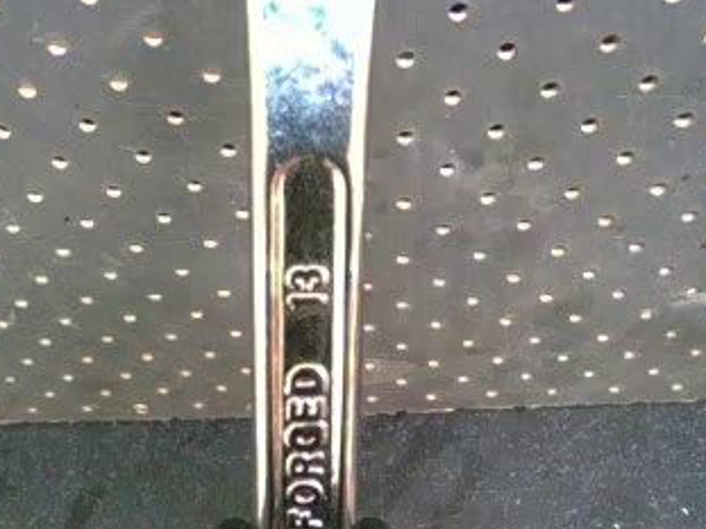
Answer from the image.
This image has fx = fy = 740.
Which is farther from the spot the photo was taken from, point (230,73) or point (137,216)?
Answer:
Point (137,216).
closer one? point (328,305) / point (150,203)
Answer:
Point (328,305).
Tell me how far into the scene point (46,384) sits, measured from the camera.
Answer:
0.312 m.
